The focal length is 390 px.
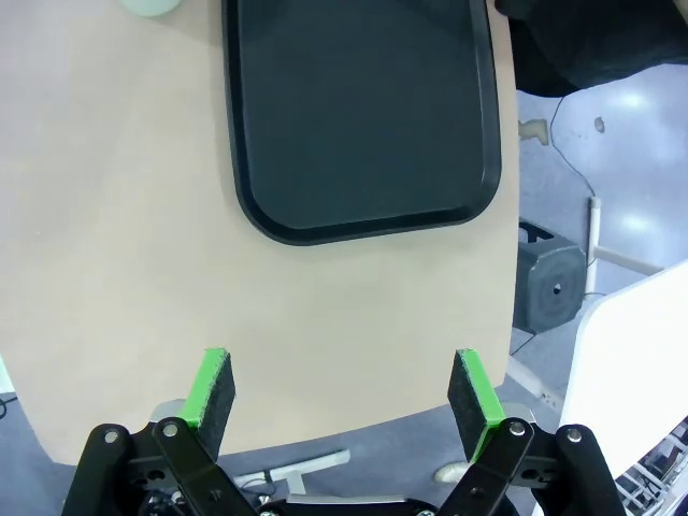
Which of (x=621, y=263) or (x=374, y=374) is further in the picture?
(x=621, y=263)

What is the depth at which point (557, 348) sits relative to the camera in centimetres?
178.0

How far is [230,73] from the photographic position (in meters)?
0.29

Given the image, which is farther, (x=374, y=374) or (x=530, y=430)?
(x=374, y=374)

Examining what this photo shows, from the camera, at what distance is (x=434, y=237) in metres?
0.40

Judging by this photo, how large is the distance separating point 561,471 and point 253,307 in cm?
32.2

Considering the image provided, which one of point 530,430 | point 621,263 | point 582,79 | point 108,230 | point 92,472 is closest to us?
point 92,472

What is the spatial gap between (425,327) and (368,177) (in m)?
0.18

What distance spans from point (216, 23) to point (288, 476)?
1.72 metres

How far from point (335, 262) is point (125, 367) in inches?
9.51

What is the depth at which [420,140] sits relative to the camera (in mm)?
366

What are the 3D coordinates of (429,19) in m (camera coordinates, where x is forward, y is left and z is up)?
(0.334, -0.085, 0.250)

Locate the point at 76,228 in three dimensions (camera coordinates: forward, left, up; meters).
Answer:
(0.298, 0.248, 0.035)

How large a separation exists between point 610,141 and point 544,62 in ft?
5.07

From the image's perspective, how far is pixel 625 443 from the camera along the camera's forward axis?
721 mm

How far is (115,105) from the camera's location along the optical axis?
0.28 m

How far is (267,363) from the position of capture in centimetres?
38.6

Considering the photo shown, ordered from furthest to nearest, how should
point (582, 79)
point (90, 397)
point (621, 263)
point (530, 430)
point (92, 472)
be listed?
point (621, 263) > point (582, 79) > point (90, 397) > point (530, 430) > point (92, 472)

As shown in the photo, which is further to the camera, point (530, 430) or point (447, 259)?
point (447, 259)

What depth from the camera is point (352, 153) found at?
0.35m

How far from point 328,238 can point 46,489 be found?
6.574ft

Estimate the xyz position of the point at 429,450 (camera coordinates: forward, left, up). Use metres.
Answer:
(1.799, -0.428, -0.940)

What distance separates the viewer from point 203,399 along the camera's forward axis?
0.10 metres
